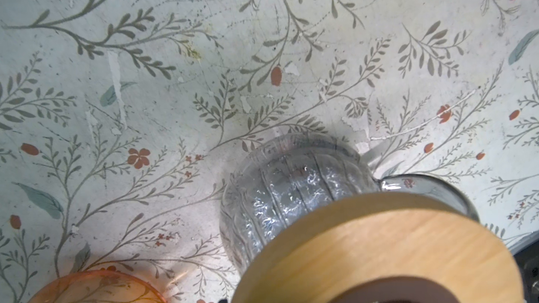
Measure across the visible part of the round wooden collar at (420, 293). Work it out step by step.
Real span: about 9.1 cm
Opposite edges: (235, 293), (522, 293)
Span in pixels = 522 - 235 = 287 px
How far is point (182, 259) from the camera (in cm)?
18.9
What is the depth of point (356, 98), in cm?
17.3
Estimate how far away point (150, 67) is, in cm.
15.1
